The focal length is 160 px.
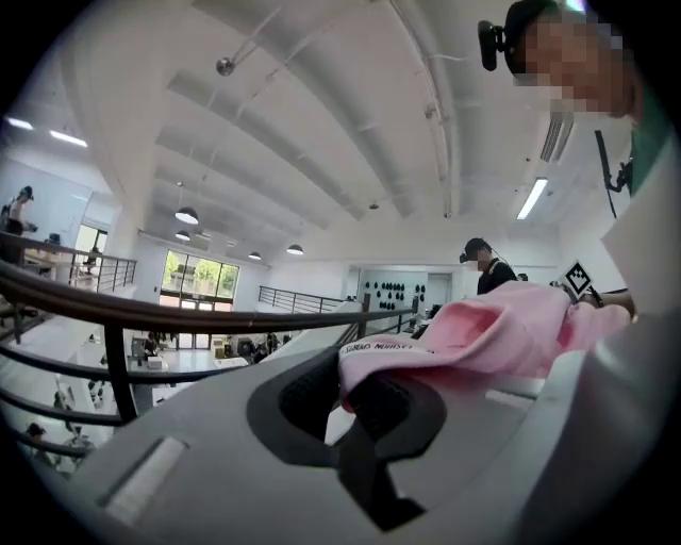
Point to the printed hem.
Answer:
(395,346)

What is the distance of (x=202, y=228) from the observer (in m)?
4.72

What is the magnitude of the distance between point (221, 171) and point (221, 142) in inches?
32.43

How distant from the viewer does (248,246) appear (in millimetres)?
6193

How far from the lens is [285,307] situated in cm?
606.8

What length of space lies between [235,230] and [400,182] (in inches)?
234.69

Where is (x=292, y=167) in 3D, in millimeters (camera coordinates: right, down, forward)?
(-1101, -2346, 3261)

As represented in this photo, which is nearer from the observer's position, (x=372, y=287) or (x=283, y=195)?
(x=283, y=195)

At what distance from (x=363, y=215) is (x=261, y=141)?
3.65 meters

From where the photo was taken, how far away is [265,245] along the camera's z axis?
22.012ft

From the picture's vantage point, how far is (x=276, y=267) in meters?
7.01

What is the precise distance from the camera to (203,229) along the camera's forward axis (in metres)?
4.74

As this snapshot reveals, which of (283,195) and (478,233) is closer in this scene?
(478,233)

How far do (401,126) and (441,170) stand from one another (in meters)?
1.08

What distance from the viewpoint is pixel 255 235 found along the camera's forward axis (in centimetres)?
610.9

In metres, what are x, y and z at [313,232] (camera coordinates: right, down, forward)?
(-1.056, -1.464, 6.250)

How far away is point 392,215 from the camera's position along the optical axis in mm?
4666

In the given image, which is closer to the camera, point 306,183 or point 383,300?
point 306,183
